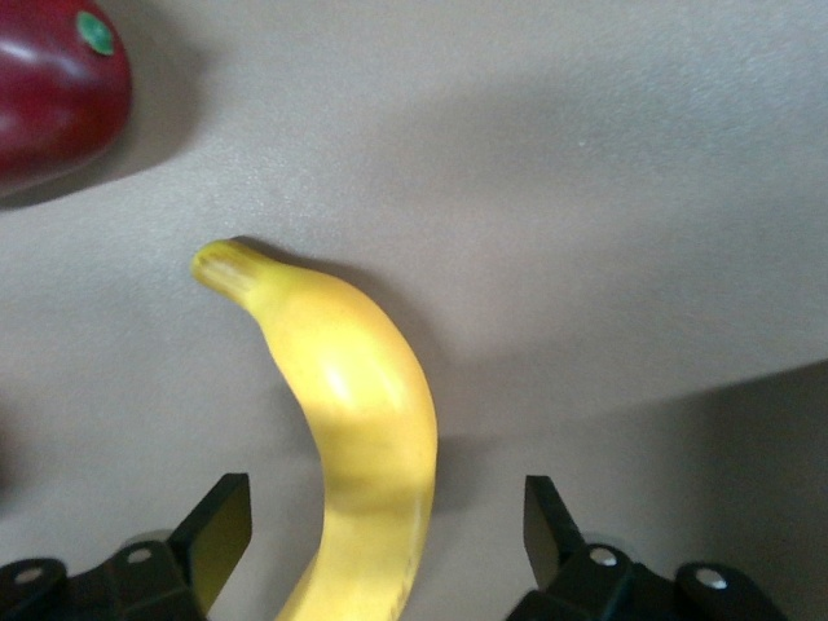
Q1. If the column index for the yellow banana at (362,427) were accidentally copied from the dark red fruit at (53,91), would it be too small or too large, with columns numbered left to right?
A1. too small

Q2. If pixels are streamed from the bottom row upward, does the dark red fruit at (53,91) arrive after the yellow banana at (362,427)?
A2. yes

Q3. If the robot exchanged the positions of the dark red fruit at (53,91) and the yellow banana at (362,427), would the yellow banana at (362,427) appear on the left or right of the dark red fruit at (53,91)?
A3. left

